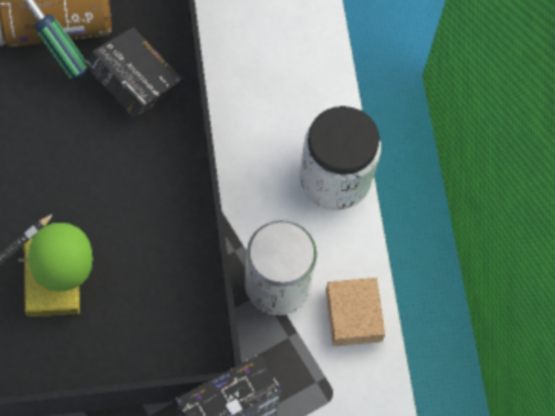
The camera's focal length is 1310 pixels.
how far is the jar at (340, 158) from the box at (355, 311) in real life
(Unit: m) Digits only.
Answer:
0.17
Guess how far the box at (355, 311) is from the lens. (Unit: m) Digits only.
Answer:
1.43
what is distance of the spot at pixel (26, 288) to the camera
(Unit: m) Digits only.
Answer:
1.42
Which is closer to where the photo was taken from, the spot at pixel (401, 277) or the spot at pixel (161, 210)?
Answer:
spot at pixel (161, 210)
